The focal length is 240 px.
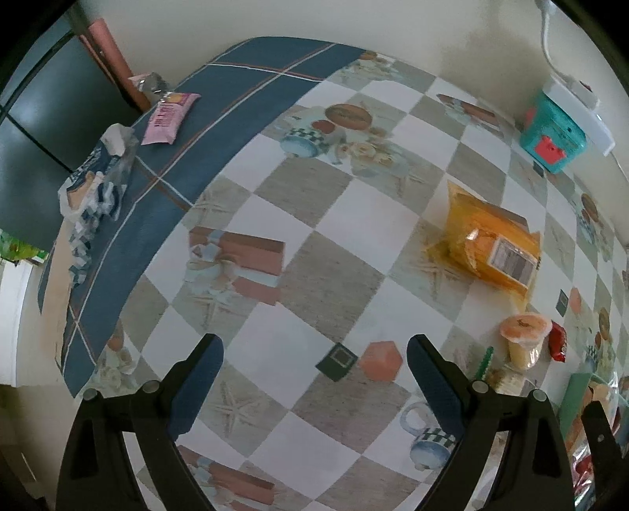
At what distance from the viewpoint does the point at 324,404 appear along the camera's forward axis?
0.15m

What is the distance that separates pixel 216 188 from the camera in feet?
0.69

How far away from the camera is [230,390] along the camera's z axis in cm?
16.1

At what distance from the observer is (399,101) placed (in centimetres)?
22.4

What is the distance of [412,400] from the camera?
0.15 metres

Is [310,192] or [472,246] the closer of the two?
[472,246]

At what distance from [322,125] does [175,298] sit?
0.22 metres

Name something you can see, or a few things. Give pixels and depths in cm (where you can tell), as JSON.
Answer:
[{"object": "crumpled blue-and-white bag", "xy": [98, 185]}, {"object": "pink snack pack", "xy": [167, 116], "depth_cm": 21.7}]

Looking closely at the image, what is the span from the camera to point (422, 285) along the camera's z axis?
0.17m

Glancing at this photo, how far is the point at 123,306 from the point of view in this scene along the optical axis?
187 mm

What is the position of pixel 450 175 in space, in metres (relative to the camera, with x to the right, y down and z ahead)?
(0.132, -0.091, 0.192)

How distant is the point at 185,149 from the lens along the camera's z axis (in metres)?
0.23

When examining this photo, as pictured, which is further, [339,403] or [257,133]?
[257,133]

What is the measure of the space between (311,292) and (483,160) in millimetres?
231

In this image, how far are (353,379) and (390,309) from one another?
0.189 ft

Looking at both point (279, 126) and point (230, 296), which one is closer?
point (230, 296)

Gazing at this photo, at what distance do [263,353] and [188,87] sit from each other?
0.43 metres

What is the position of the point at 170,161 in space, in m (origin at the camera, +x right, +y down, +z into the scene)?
(-0.169, -0.129, 0.229)
